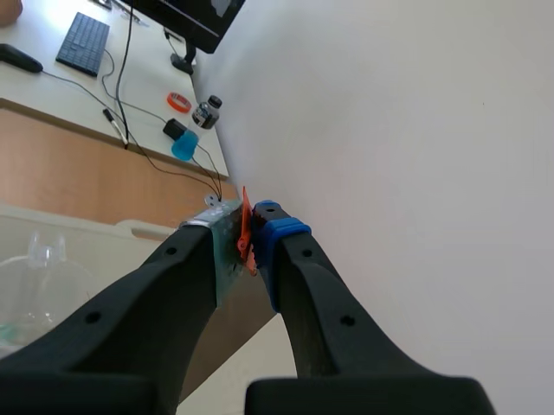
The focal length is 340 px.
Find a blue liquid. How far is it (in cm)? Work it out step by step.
Location: (183, 147)
Edges: (178, 158), (192, 131)
Size in pixels = √((192 − 178)² + (158 − 131)²) = 30 px
Actual size ≈ 9.5 cm
Distance from the camera = focal length × actual size / size in pixels = 340 × 9.5 / 30 = 107.7 cm
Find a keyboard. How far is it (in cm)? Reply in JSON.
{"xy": [81, 51], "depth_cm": 106.5}
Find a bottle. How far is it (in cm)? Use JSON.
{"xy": [206, 112], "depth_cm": 95.8}
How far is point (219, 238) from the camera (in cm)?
10.9
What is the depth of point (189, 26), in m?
1.234
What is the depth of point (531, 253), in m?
0.507
